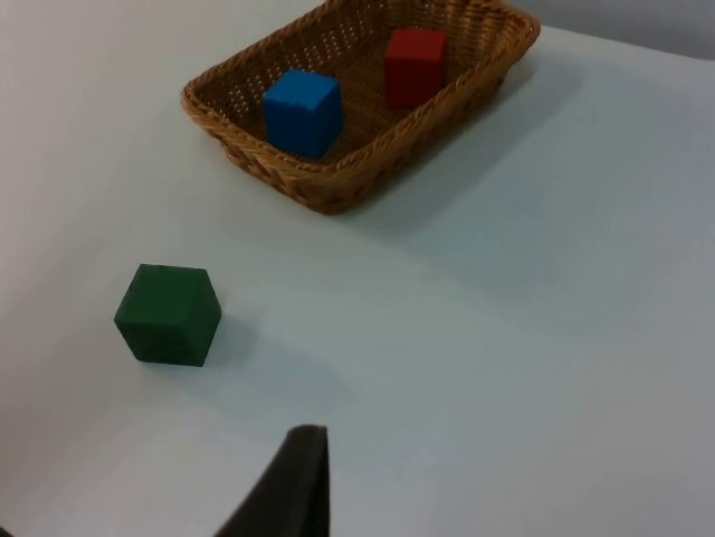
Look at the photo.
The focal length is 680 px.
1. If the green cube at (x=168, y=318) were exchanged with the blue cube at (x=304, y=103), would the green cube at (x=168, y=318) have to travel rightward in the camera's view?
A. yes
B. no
A. yes
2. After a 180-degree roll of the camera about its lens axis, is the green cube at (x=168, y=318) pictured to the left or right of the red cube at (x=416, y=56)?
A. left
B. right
B. right
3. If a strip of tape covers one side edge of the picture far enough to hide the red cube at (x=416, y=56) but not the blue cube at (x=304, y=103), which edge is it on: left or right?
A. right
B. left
A. right
